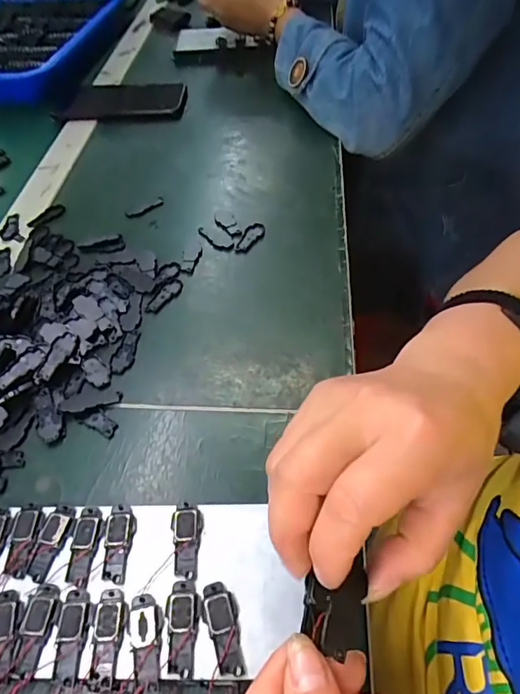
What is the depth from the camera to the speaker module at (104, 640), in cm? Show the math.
Edges: (114, 588), (99, 691)
Real size across the line of sight: about 5.0 cm
Size in pixels = sqrt((114 - 99)^2 + (691 - 588)^2) = 104 px
Focal length: about 460 px
Depth = focal length * real size / size in pixels = 460 * 5.0 / 104 = 22.1 cm
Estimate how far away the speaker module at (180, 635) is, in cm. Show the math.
Edges: (182, 581), (182, 678)
Real size across the line of sight: about 4.6 cm
Size in pixels = 678 - 581 = 97 px
Depth = focal length * real size / size in pixels = 460 * 4.6 / 97 = 21.8 cm
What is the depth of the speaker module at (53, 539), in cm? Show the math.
Edges: (67, 507), (32, 580)
Real size across the line of sight: about 4.4 cm
Size in pixels = sqrt((67 - 32)^2 + (580 - 507)^2) = 81 px
Depth = focal length * real size / size in pixels = 460 * 4.4 / 81 = 25.0 cm
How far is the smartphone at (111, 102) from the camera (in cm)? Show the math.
Edges: (54, 112), (184, 107)
Real size across the line of sight: about 16.3 cm
Size in pixels = sqrt((184 - 54)^2 + (112 - 107)^2) = 130 px
Depth = focal length * real size / size in pixels = 460 * 16.3 / 130 = 57.7 cm
